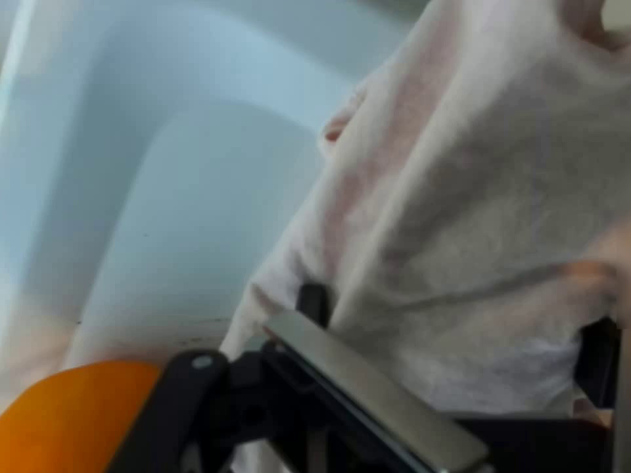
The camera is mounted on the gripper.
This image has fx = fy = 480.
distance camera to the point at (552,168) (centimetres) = 12.2
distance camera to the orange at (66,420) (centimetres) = 14.7
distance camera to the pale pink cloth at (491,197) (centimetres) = 12.5
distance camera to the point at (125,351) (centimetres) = 18.0
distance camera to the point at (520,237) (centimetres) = 12.4
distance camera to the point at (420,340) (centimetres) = 13.7
